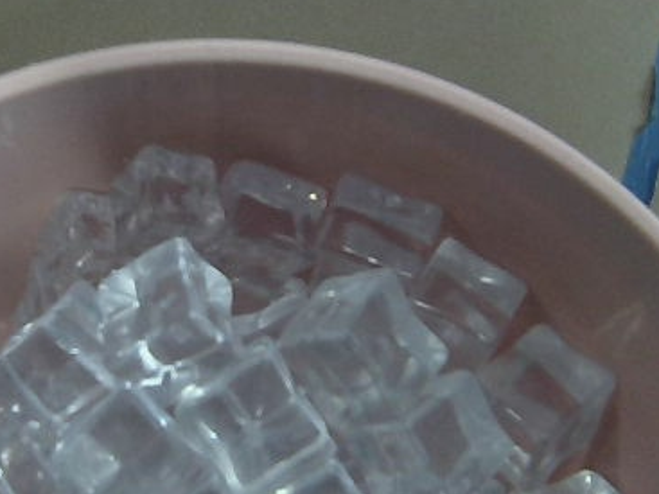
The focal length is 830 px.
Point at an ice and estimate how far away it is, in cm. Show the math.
Location: (467, 299)
Endpoints: (417, 280), (503, 333)
Size in pixels = √((503 − 417)² + (333 − 280)²) = 101 px
Physical size ≈ 2.1 cm
Distance from the camera = focal length × physical size / size in pixels = 830 × 2.1 / 101 = 17.3 cm
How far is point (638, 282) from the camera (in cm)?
14.1
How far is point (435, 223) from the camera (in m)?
0.168
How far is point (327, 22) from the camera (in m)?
0.223
